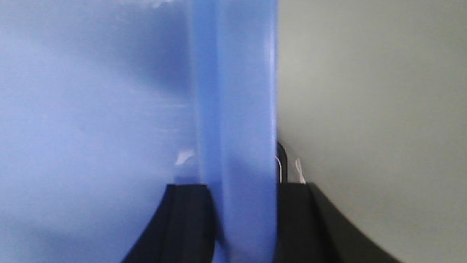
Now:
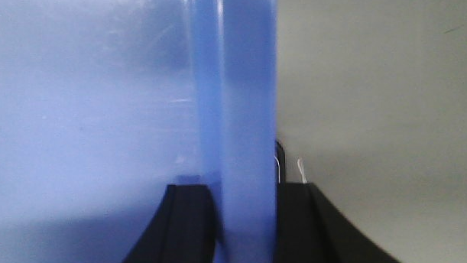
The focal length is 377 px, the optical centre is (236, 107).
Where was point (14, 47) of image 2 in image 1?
[4, 44]
